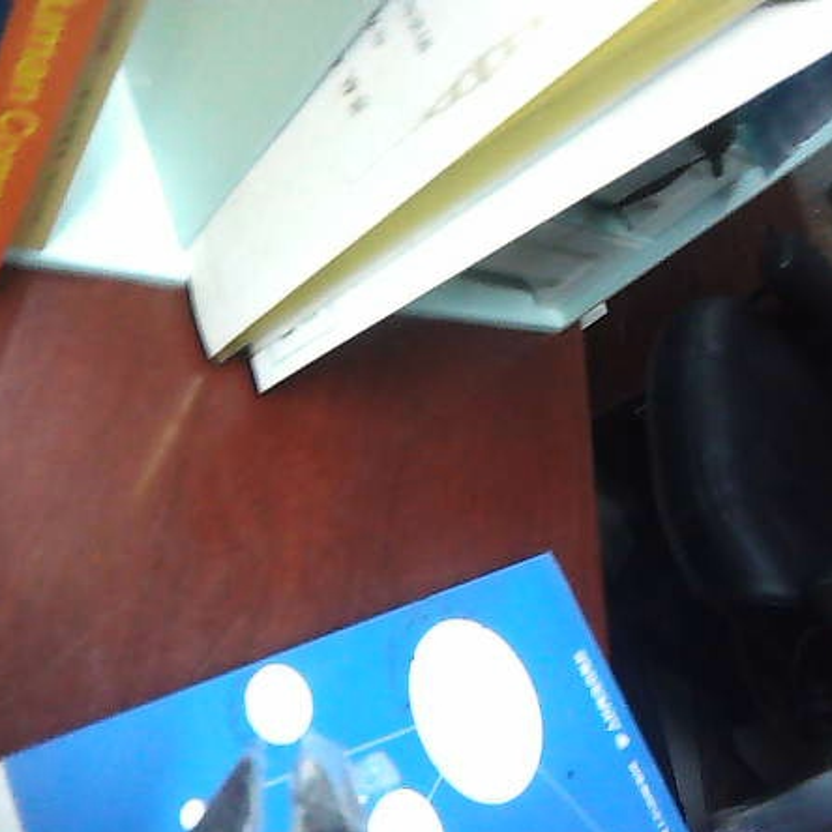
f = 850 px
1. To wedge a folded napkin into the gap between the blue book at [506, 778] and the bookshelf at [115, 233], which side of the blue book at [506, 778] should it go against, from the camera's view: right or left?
left
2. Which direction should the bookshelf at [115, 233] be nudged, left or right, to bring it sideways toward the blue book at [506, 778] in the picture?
right
